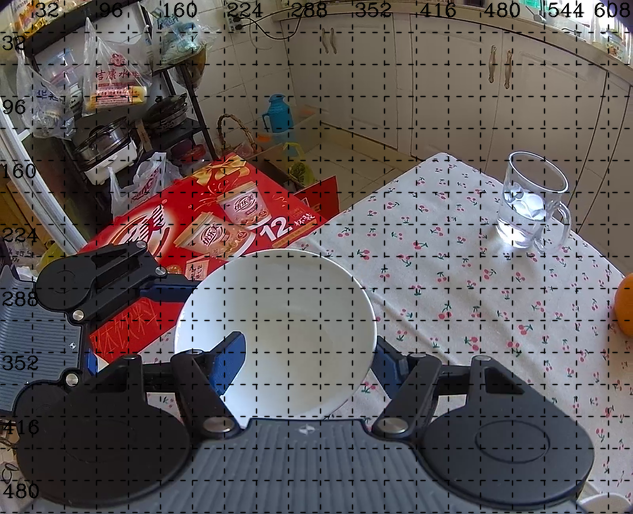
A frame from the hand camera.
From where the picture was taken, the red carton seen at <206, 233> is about 43.7 centimetres away.
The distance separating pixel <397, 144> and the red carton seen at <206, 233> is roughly 118.8 centimetres.
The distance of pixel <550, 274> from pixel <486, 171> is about 92.8 centimetres.
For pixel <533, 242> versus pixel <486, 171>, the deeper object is pixel <486, 171>.
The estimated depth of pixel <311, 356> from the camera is 15.7 centimetres.
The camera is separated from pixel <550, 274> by 26.6 centimetres.
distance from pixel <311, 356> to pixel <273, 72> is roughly 179.3 centimetres
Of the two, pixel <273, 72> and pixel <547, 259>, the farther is pixel <273, 72>.
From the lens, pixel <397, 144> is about 129.7 centimetres away.
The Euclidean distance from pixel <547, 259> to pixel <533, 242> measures 2.9 centimetres.
